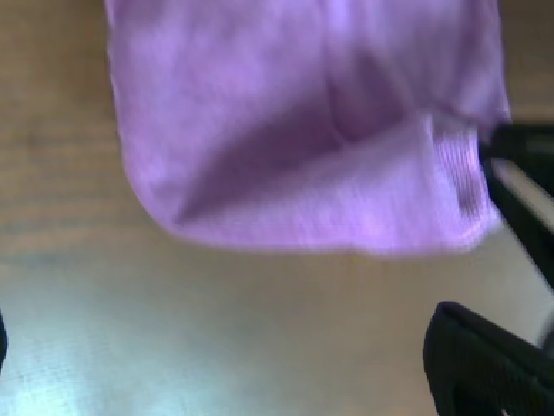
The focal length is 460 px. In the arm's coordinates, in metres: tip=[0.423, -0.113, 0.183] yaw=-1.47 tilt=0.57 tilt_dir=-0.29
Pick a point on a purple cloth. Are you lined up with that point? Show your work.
Purple cloth: at (306, 47)
Going straight down, the gripper lands at: (132, 235)
Gap right in the image: about 0.111 m
Gap up in the image: about 0.124 m
Image right, in the arm's axes = (cos(yaw), sin(yaw)) = (cos(-1.47), sin(-1.47)) = (0.101, -0.995)
Image up, in the arm's axes = (-sin(yaw), cos(yaw)) = (0.995, 0.101)
Move = gap right * image right + gap up * image up = 0.111 * (0.101, -0.995) + 0.124 * (0.995, 0.101) = (0.135, -0.098) m
New position = tip + move = (0.423, -0.113) + (0.135, -0.098) = (0.558, -0.211) m
Distance to move = sqrt(0.135^2 + (-0.098)^2) = 0.167 m
Lined up (within 0.02 m)? 0.167 >= 0.02, so no
